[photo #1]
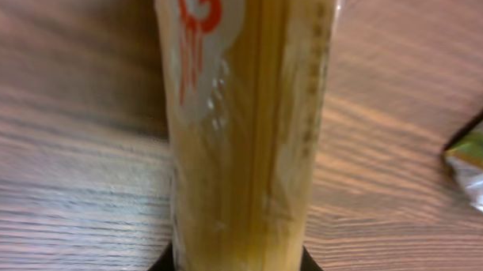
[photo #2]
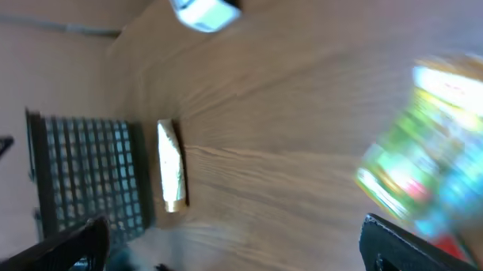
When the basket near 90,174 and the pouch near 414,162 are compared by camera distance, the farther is the basket.
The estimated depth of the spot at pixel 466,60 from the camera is 20 cm.
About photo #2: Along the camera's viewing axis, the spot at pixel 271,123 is 38 cm out.
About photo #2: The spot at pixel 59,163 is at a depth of 61 cm.
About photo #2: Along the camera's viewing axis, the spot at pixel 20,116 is 88 cm out.
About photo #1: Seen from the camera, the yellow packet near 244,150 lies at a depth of 6 cm.
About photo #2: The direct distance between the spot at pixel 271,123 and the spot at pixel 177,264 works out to 50 cm.
